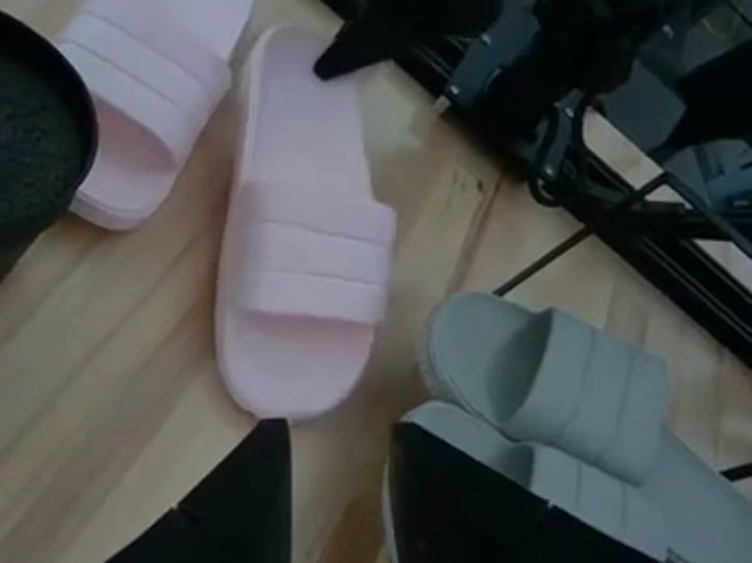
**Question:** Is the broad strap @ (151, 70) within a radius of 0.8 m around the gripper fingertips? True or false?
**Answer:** true

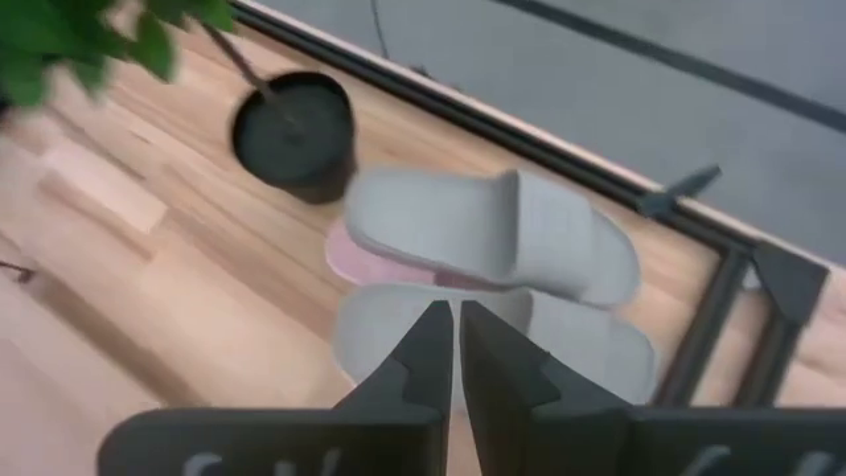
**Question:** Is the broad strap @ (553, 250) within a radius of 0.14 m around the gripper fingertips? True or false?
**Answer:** false

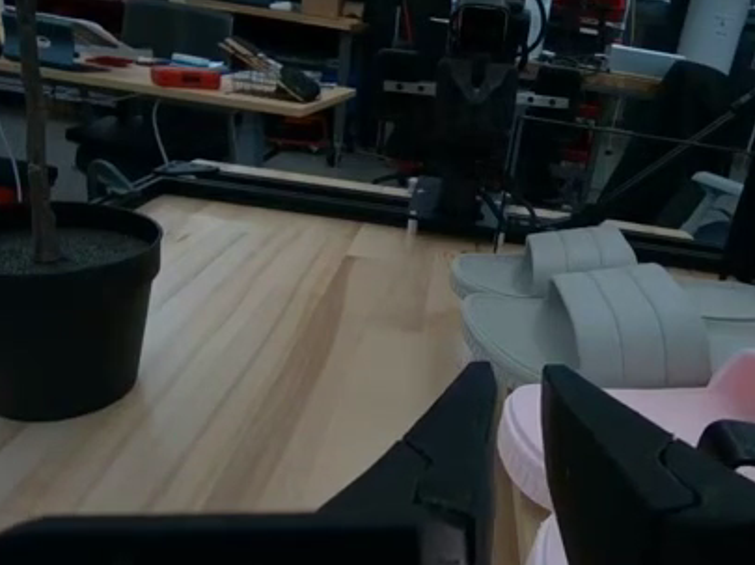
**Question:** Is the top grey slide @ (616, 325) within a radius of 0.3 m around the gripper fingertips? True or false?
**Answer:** true

